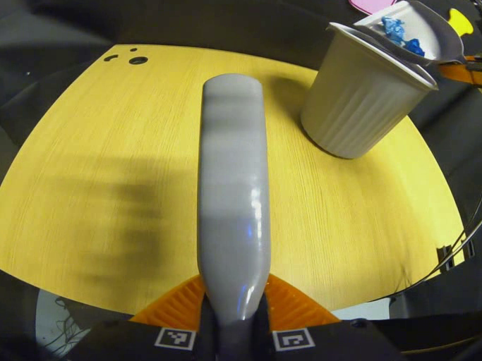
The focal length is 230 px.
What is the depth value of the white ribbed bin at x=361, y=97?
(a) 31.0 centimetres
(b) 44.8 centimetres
a
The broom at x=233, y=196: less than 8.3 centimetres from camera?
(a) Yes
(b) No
b
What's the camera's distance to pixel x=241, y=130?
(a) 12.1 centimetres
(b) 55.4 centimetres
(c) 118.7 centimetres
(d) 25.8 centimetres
a
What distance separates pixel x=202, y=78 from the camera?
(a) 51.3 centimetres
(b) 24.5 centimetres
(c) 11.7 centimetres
a
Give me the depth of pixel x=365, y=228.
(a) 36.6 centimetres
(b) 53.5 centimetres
a
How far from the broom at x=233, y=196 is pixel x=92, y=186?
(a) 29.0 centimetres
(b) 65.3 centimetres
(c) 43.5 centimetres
a
